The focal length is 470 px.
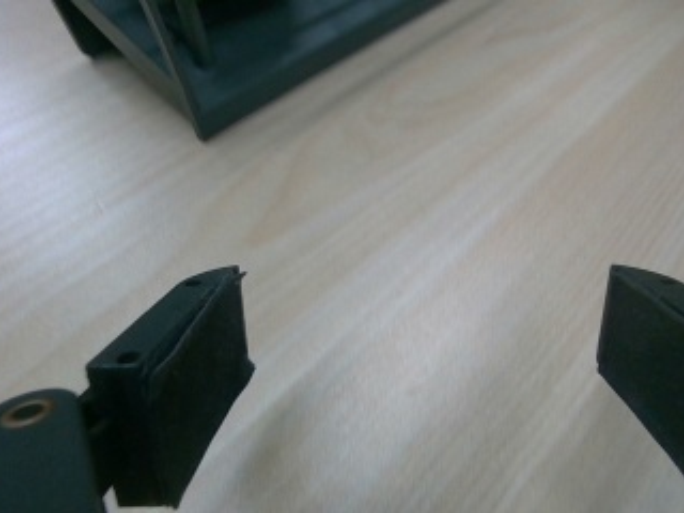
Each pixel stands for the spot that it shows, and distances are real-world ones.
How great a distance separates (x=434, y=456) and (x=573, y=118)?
0.149 metres

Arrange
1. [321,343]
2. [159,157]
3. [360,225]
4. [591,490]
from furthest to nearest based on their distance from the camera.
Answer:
[159,157]
[360,225]
[321,343]
[591,490]

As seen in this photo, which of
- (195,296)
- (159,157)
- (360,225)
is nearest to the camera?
(195,296)

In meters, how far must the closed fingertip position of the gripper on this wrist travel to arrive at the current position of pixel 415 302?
0.028

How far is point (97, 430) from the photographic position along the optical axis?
0.211 ft

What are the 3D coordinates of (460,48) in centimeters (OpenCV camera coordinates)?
(5.8, -10.1, 22.1)

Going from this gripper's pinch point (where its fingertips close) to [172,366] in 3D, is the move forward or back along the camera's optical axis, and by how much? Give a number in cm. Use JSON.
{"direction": "back", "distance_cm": 4.3}

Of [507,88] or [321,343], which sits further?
[507,88]

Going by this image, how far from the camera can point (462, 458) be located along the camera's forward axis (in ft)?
0.366

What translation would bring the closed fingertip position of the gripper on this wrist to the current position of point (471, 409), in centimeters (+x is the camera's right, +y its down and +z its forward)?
(1.3, 3.2, 0.6)

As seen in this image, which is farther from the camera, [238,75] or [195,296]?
[238,75]

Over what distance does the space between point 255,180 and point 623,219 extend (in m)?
0.132

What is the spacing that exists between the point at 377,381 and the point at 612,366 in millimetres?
60

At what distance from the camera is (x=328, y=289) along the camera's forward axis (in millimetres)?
144

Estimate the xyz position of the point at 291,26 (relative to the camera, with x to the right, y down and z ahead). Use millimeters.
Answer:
(-21, -100, 205)

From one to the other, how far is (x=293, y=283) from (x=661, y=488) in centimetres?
11.1

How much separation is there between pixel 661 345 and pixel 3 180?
0.697 ft

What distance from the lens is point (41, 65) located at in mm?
230

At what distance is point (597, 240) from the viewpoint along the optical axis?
0.485 feet

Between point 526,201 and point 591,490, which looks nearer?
point 591,490

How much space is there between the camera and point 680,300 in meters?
0.071

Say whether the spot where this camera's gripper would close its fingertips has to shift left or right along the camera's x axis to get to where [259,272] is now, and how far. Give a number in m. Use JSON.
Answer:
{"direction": "left", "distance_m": 0.046}

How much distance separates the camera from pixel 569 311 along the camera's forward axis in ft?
0.436

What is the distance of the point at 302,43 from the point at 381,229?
99 mm

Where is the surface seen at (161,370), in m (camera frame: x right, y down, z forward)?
(-0.025, 0.016, 0.066)

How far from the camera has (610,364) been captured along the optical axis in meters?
0.086

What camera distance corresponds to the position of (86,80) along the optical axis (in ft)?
0.721
